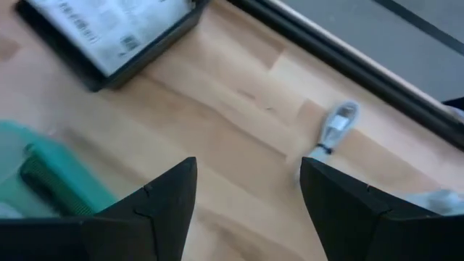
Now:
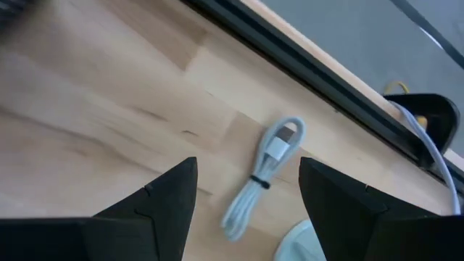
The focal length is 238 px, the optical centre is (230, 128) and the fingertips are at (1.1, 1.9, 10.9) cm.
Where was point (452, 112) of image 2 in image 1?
out of view
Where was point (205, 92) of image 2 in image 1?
[283, 83]
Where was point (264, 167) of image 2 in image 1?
[327, 138]
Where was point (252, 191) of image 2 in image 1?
[319, 153]
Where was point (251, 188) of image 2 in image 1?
[316, 153]
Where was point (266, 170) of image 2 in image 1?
[329, 140]
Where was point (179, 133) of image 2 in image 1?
[265, 109]
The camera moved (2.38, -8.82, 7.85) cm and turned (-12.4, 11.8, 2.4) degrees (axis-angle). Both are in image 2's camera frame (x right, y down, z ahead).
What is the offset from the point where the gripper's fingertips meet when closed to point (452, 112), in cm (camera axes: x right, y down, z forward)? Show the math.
In image 1: out of view, so can't triangulate
Estimated depth ≈ 24.5 cm
Right of the camera ≈ 23.2 cm
Down from the camera ≈ -1.7 cm
Offset = (right, down, depth) − fingertips = (23.2, -1.7, 24.5) − (1.1, 1.9, 10.9) = (22.1, -3.6, 13.6) cm
Between the fingers? no
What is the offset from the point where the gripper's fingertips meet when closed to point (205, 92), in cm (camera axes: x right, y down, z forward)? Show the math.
In image 1: (283, 83)
Lens distortion: small
Corrected for the turn = (283, 83) rotated by (12.4, -11.8, -2.4) degrees = (232, 27)
Parallax in y = 27 − 92 = -65 px
Pixels from centre = 27 − 128 = -101 px
Depth = (focal length × move down − pixels from centre × move ahead) ÷ parallax = (238 × (-8.82) − (-101) × 7.85) ÷ (-65) = (-2099.16 − (-792.85)) ÷ (-65) = -1306.31 ÷ (-65) = 20.1 cm
Right of the camera = (x − centre x) × depth ÷ focal length = (205 − 230) × 20.1 ÷ 238 = -2.1 cm
Down from the camera = (y − centre y) × depth ÷ focal length = (92 − 128) × 20.1 ÷ 238 = -3.0 cm
Offset = (right, down, depth) − fingertips = (-2.1, -3.0, 20.1) − (1.1, 1.9, 10.9) = (-3.2, -4.9, 9.2) cm
Between the fingers? no
